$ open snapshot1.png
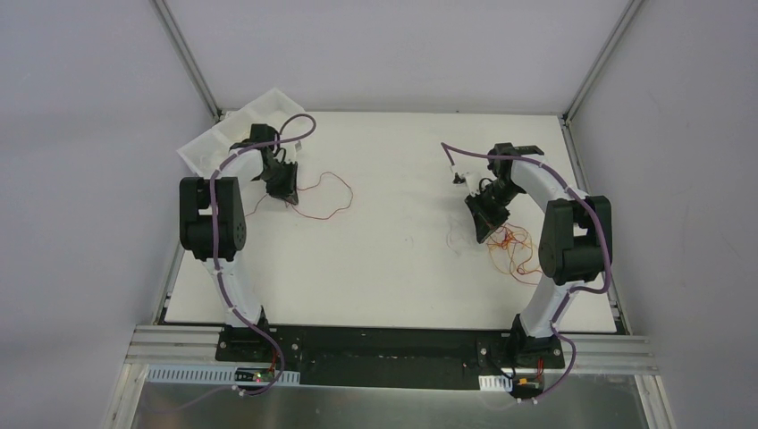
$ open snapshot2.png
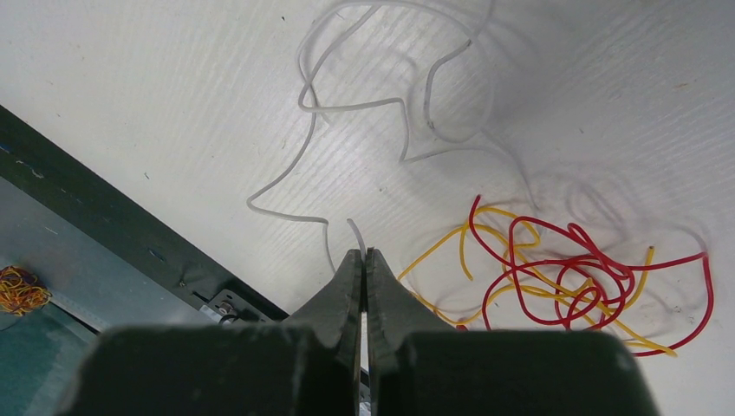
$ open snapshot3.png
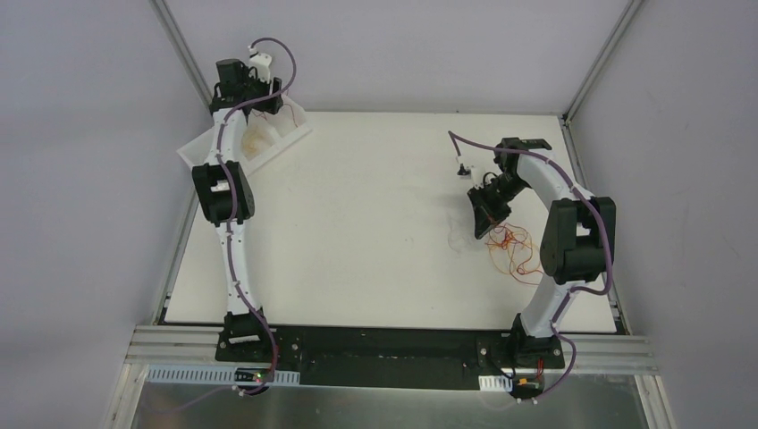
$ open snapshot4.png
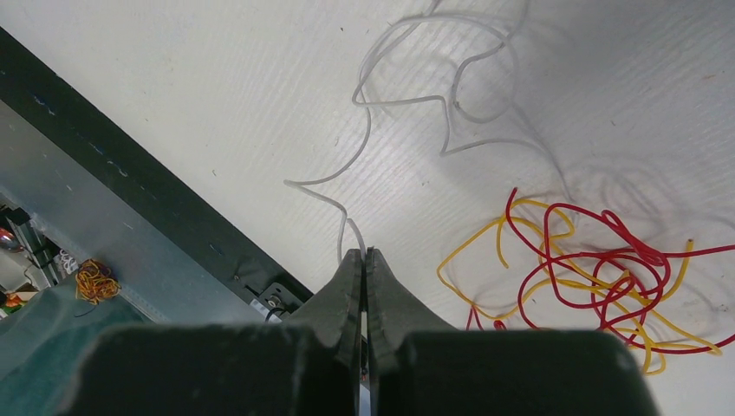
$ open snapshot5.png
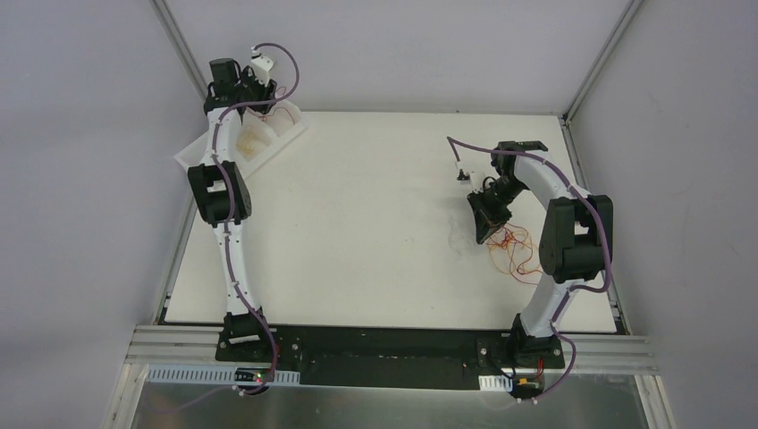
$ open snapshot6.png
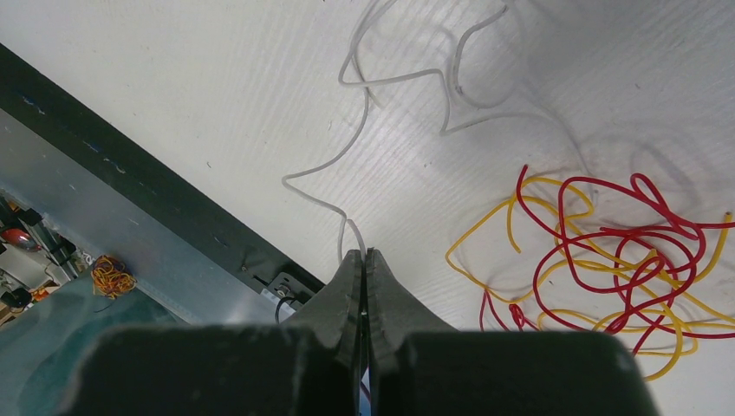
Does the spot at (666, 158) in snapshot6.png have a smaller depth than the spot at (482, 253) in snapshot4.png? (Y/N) Y.
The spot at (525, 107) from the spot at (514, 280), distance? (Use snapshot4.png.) 11.1 cm.
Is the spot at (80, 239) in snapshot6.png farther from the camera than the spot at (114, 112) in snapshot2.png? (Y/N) Y.
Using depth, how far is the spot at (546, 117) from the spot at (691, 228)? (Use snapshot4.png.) 8.0 cm.
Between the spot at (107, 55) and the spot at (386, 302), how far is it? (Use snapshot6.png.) 27.8 cm.
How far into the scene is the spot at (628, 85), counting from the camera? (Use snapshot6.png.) 13.1 cm.
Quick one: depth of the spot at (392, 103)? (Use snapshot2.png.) 16.2 cm.
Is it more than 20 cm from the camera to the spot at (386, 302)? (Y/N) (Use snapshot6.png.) N.
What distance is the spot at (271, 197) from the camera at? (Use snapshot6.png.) 28.6 cm.
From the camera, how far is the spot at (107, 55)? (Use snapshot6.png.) 25.5 cm.
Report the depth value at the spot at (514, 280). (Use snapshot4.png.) 22.8 cm.
